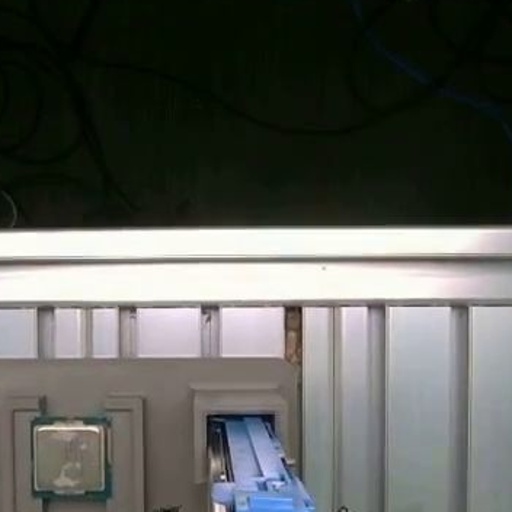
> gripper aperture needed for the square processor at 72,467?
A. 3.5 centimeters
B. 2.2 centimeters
A.
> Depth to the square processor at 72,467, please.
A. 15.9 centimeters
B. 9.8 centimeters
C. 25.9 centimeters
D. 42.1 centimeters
C.
